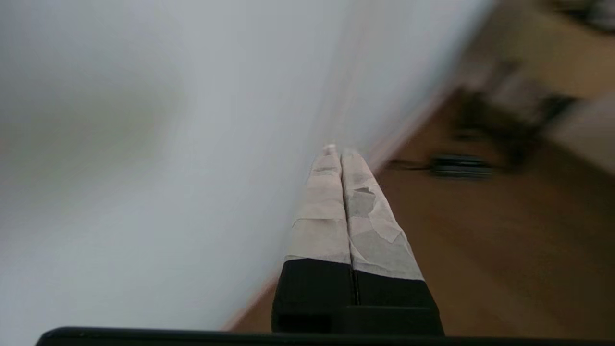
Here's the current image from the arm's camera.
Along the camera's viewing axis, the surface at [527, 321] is 1.06 m out.
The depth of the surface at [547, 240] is 1.25 m.
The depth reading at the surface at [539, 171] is 1.49 m.
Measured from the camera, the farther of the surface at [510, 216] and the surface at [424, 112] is the surface at [424, 112].
